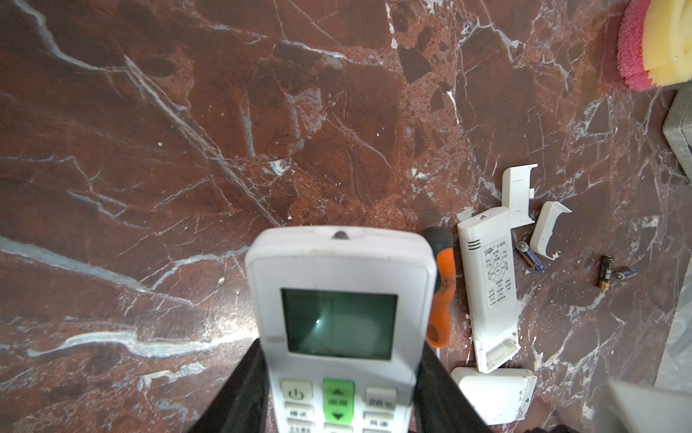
Whether the white covers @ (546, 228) is to the gripper's right.
1. Yes
2. No
-> 1. Yes
Across and up/down, how far is the air-conditioner remote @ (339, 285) from where the TCP is pointing?
1. 0.1 cm to the left, 3.9 cm down
2. 0.1 cm to the left, 3.9 cm up
-> 2. 0.1 cm to the left, 3.9 cm up
How far to go forward till I'm level with the white covers?
1. 16.5 cm
2. 7.7 cm
-> 1. 16.5 cm
